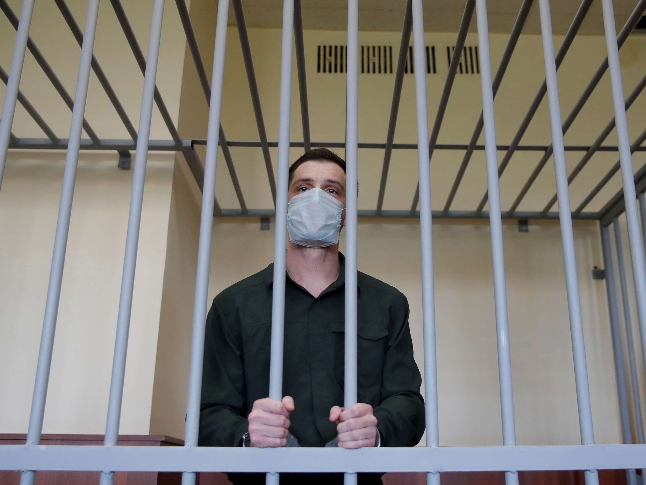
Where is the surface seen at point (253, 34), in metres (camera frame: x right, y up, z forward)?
(-0.41, 1.24, 3.57)

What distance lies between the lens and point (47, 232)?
7.85 ft

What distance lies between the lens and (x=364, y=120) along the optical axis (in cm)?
336

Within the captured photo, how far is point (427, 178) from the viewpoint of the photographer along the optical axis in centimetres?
115

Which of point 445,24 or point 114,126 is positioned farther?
point 445,24

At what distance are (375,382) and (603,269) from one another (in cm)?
197

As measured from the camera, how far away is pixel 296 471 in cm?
99

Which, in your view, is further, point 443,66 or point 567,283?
point 443,66

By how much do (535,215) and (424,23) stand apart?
4.56 feet

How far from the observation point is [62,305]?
2293 millimetres

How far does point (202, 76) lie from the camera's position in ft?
6.42

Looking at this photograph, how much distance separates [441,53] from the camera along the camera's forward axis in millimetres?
3562

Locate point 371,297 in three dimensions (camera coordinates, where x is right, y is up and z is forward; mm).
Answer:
(133, -152, 1648)

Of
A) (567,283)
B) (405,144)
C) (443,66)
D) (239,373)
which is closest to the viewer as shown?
(567,283)

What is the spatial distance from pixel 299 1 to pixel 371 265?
1742 millimetres

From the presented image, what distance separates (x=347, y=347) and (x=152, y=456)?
0.37 meters

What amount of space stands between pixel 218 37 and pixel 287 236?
3.19 ft

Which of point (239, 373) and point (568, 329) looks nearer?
point (239, 373)

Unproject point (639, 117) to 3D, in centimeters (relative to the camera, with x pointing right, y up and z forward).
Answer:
(176, 69, 334)

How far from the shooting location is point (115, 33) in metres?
2.67

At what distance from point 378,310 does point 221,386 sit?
1.51ft

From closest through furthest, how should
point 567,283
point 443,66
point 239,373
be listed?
point 567,283, point 239,373, point 443,66

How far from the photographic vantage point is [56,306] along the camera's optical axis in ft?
3.57
